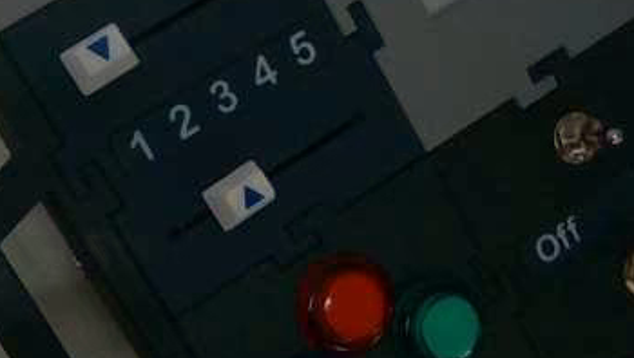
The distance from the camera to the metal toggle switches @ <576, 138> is 29.1cm.
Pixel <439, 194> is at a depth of 27.1cm.
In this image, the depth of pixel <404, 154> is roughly 26.7cm.
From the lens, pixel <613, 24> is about 30.0cm away.
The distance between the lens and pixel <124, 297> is 22.8cm.
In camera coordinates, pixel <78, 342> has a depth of 25.4cm.
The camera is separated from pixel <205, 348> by 23.7cm.
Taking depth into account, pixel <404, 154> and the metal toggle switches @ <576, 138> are 6.3cm apart.
